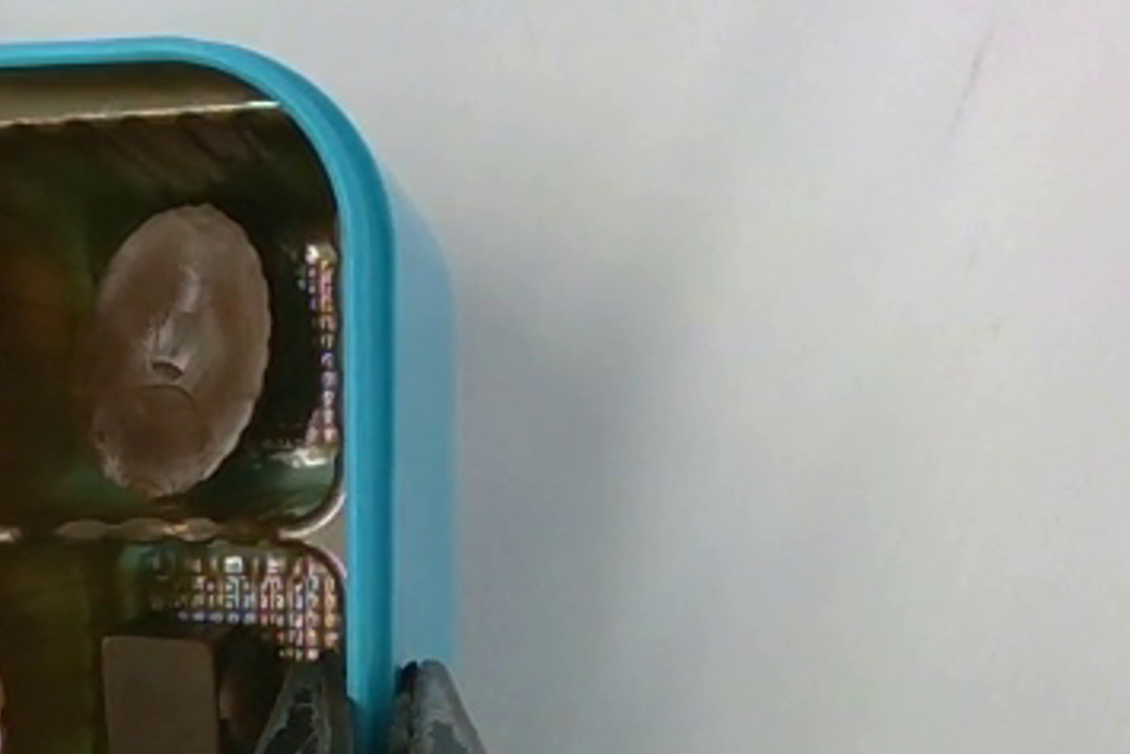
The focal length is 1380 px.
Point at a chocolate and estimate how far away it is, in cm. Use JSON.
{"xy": [176, 322], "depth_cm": 16.0}
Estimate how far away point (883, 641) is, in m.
0.25
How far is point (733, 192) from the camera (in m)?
0.25
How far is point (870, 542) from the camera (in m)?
0.25
